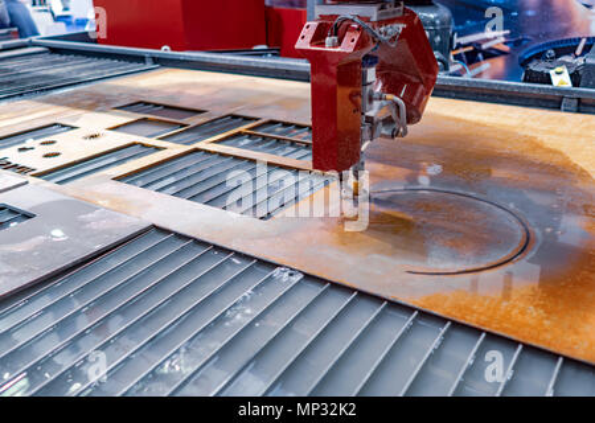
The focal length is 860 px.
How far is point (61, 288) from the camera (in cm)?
153.6
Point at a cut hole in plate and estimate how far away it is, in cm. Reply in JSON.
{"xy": [230, 183], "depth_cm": 191.2}
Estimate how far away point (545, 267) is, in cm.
154.7
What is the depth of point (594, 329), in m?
1.40
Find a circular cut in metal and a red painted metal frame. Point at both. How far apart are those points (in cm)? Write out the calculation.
Circular cut in metal: pixel (447, 230), depth: about 167.7 cm
Red painted metal frame: pixel (345, 82), depth: about 150.4 cm
Gap in the image plane: about 33.6 cm
Depth gap = 167.7 - 150.4 = 17.3 cm
Straight-line distance = sqrt(gap in the image plane^2 + depth gap^2) = sqrt(33.6^2 + 17.3^2) = 37.8 cm
